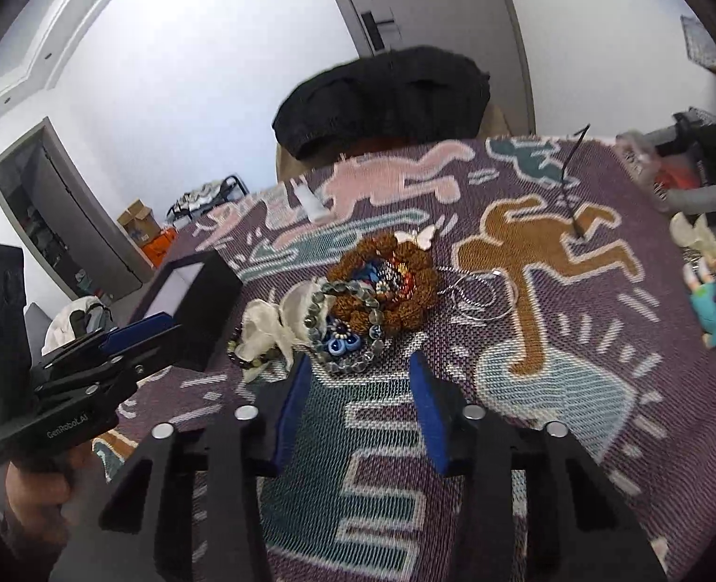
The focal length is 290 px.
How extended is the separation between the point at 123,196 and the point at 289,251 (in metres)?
2.689

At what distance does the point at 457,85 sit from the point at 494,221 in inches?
15.09

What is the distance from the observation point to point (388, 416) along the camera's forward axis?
172 mm

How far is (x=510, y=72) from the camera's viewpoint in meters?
1.071

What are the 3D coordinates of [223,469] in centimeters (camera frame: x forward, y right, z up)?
(5.6, -3.3, -4.4)

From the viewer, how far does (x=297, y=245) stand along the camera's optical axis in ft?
1.112

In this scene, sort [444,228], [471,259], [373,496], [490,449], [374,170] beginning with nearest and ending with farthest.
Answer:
[490,449], [373,496], [471,259], [444,228], [374,170]

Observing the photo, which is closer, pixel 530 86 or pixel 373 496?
pixel 373 496

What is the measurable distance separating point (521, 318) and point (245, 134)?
187.6cm

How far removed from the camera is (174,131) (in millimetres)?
1473

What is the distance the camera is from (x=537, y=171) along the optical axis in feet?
0.914

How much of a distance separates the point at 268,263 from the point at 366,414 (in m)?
0.225

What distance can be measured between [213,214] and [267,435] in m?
0.518

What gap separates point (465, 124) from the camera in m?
0.456

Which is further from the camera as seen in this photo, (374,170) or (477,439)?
(374,170)

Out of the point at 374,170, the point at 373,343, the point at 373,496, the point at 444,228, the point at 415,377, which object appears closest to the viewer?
the point at 415,377

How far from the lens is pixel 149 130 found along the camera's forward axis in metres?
1.438

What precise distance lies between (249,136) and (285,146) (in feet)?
4.320

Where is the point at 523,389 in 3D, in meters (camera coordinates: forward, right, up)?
(0.150, 0.102, -0.061)

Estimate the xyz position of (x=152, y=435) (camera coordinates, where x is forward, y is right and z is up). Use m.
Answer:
(0.061, -0.060, -0.043)

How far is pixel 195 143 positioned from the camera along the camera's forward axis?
1.561m

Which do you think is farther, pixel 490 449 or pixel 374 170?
pixel 374 170

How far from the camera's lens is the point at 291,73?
1233 millimetres
